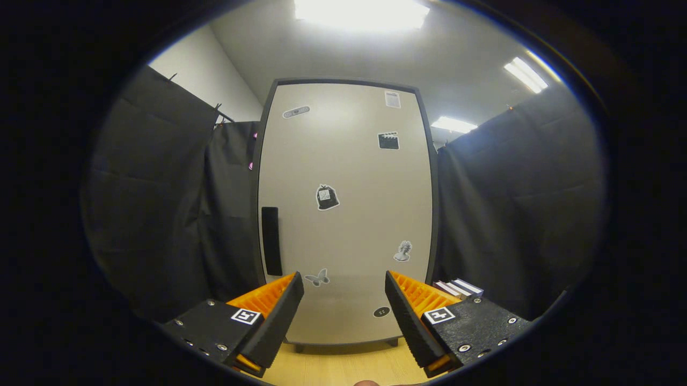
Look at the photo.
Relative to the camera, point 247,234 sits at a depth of 35 inches.
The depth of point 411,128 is 14 inches.
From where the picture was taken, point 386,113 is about 13 inches away.
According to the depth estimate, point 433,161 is 14 inches from the camera.
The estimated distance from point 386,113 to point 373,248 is 13 inches.
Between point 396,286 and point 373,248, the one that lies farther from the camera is point 373,248.
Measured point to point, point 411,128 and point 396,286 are 14 inches apart.
